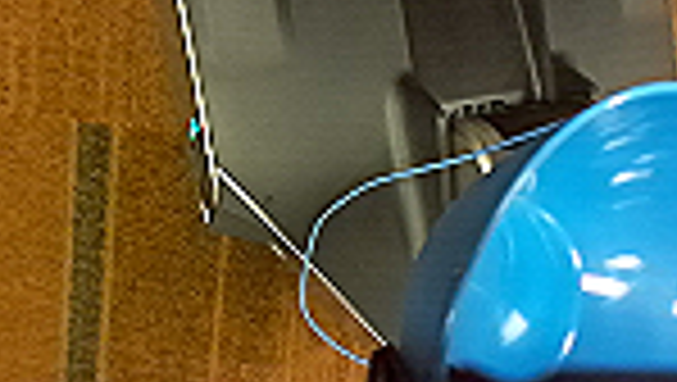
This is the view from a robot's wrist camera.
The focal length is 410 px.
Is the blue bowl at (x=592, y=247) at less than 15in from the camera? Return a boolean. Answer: True
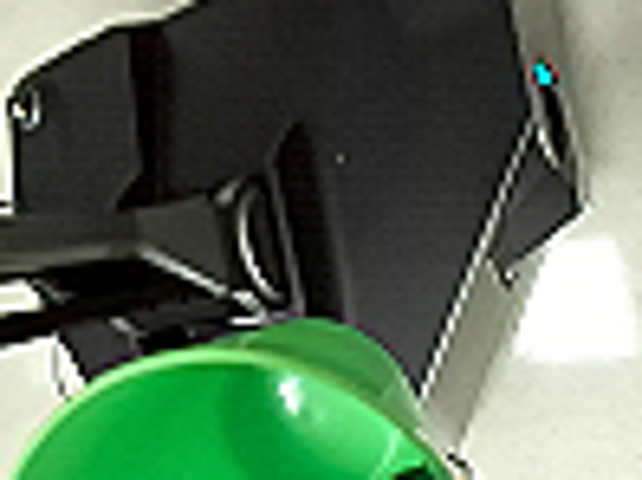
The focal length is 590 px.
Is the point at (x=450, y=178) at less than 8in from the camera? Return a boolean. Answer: False
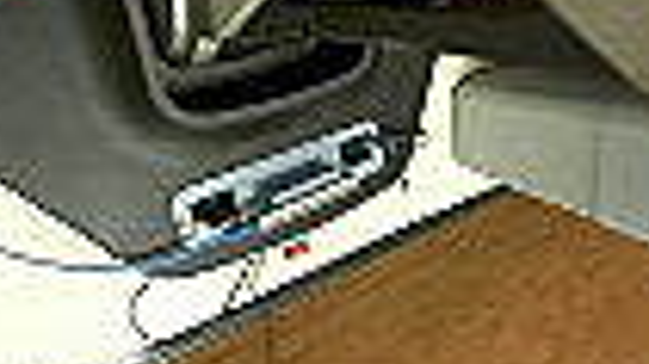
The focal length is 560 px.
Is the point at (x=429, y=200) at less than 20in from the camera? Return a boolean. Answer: False
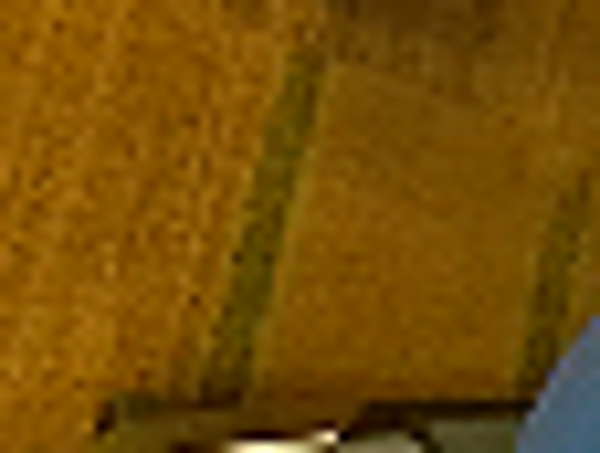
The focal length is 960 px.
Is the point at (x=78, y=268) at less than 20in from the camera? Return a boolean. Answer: False
